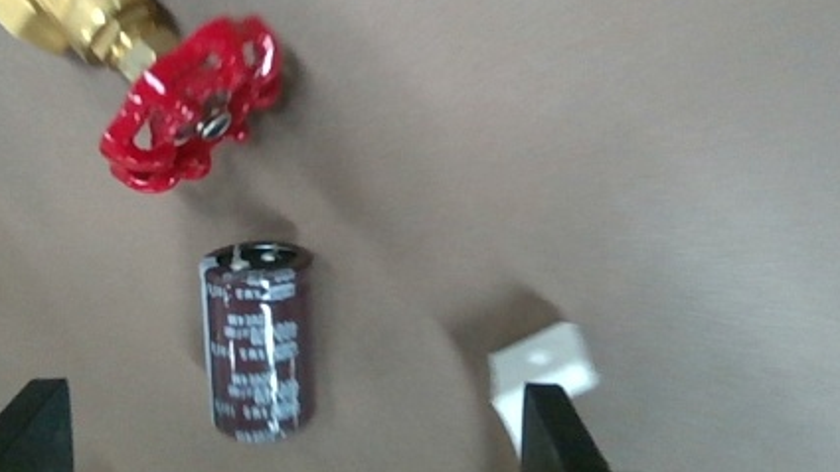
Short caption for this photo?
Assorted parts near a gripper
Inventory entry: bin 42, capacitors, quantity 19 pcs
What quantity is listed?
19 pcs
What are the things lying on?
A plain grey-brown surface
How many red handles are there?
One
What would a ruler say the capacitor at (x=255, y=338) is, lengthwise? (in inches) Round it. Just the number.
2
